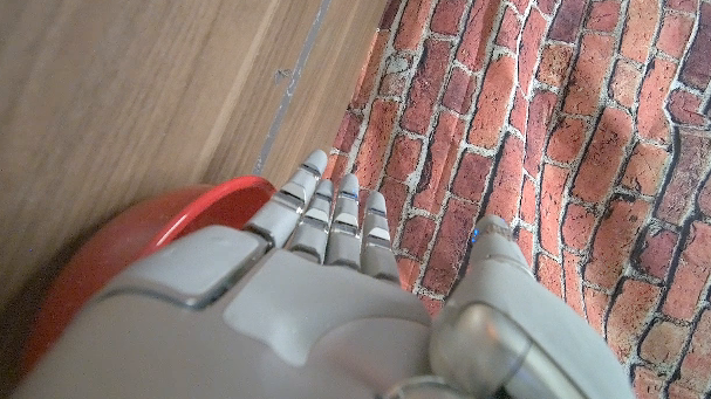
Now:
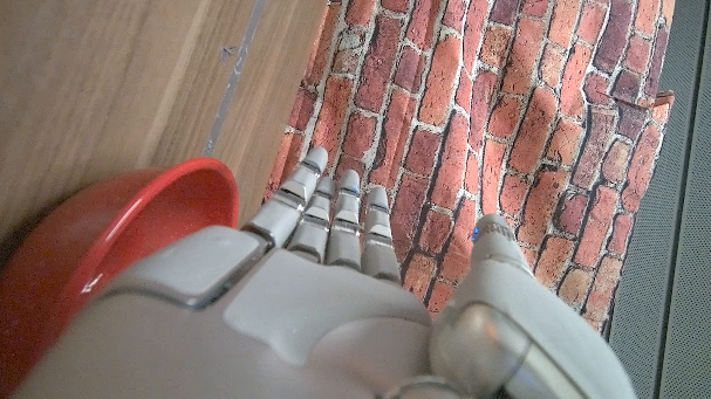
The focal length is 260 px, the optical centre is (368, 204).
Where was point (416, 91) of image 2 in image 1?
[465, 113]
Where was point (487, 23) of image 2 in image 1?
[545, 42]
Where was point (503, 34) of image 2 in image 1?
[564, 51]
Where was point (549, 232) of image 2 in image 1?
[626, 273]
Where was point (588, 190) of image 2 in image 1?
[678, 225]
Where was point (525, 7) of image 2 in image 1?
[590, 22]
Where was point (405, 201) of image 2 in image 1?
[451, 228]
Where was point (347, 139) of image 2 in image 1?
[390, 161]
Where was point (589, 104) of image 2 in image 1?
[676, 125]
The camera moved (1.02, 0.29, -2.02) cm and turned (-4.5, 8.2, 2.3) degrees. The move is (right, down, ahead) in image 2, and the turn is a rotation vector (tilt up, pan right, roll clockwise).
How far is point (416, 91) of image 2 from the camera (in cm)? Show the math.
Match in image 1: (465, 113)
Lens distortion: small, but non-square pixels can throw off triangulation
Estimated depth ≈ 54.5 cm
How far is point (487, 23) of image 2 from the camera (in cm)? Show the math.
Match in image 1: (545, 42)
Lens distortion: small, but non-square pixels can throw off triangulation
Estimated depth ≈ 61.9 cm
